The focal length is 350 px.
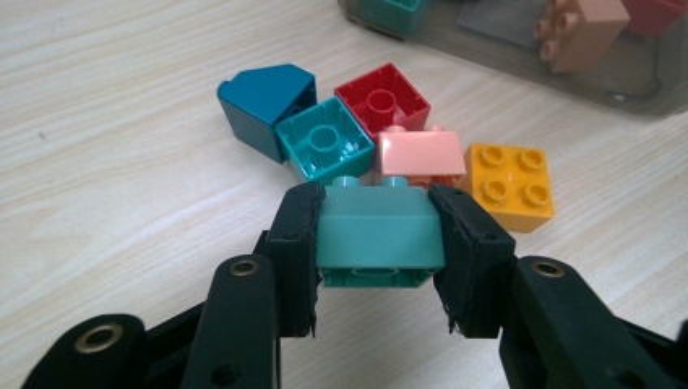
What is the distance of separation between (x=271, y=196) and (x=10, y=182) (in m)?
0.125

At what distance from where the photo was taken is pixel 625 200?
0.526ft

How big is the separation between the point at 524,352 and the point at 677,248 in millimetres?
138

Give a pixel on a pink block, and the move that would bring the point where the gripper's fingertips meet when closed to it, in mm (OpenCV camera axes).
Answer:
[421,154], offset (20, -23, 21)

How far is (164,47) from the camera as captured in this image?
203 mm

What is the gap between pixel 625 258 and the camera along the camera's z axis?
14.9cm

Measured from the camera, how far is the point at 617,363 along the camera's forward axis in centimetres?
4.6

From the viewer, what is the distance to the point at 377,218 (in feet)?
0.281

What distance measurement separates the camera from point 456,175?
13.3 centimetres

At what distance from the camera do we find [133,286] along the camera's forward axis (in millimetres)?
145

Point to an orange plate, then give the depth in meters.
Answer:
[510, 185], 0.142 meters

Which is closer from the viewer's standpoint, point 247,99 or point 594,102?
point 247,99

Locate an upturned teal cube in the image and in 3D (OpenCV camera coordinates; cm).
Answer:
[325, 146], at (-0.8, -2.1, 15.7)

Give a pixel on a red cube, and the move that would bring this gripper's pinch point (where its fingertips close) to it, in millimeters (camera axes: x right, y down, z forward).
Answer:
[385, 98], offset (9, -52, 48)

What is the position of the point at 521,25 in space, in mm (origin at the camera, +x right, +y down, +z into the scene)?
(103, -99, 203)

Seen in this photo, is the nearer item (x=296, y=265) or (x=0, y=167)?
(x=296, y=265)

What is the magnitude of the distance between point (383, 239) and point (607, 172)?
0.144 meters

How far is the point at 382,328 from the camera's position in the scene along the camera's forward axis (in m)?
0.137

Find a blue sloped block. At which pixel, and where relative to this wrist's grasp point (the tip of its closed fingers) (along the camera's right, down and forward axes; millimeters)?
(263,109), offset (-42, -42, 30)

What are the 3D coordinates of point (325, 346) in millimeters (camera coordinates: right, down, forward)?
(-7, 58, 135)

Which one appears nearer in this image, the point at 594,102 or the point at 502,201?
the point at 502,201

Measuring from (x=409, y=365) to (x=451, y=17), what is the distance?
19.0 cm

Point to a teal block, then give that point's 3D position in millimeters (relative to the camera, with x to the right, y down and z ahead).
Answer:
[377,235], at (8, 10, 84)
